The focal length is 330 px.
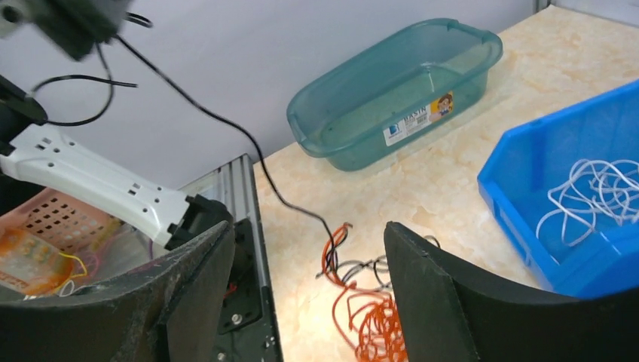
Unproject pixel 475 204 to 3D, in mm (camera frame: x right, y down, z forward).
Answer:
(210, 29, 437)

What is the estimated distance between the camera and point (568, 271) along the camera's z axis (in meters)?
0.27

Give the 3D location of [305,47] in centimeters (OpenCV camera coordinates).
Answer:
(-2.8, -26.9, 64.3)

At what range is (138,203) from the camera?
400 millimetres

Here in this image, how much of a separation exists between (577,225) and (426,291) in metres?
0.37

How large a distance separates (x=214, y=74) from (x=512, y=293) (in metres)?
0.66

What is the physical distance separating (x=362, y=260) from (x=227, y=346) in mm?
218

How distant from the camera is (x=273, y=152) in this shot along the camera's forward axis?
0.77 meters

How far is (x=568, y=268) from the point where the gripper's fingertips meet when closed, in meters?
0.26

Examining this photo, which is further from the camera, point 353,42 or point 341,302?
point 353,42

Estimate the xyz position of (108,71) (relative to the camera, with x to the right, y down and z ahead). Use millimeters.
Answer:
(-384, -203, 585)

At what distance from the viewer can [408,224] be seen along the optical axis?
18.14 inches

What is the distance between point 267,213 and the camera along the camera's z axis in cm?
59.8

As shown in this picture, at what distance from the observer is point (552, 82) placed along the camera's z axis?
0.52m

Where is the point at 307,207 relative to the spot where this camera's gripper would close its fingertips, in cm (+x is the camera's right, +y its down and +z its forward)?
(-1.8, 2.1, 41.8)

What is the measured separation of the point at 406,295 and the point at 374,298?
12.38 inches

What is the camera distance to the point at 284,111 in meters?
0.72

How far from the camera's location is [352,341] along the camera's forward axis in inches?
15.22

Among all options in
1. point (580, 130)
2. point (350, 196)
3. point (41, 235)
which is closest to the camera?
point (580, 130)

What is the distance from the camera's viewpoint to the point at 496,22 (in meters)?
0.70

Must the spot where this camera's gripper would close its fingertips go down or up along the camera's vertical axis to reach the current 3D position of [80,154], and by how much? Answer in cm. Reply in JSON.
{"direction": "up", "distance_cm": 5.5}

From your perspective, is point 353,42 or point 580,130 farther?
point 353,42

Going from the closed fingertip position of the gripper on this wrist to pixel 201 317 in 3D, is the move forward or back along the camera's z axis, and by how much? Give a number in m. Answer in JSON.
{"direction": "back", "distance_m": 0.043}

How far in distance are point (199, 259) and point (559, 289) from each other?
31.4 centimetres

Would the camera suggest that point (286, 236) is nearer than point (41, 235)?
Yes

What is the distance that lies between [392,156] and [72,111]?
606mm

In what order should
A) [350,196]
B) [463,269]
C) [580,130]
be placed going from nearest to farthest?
[463,269], [580,130], [350,196]
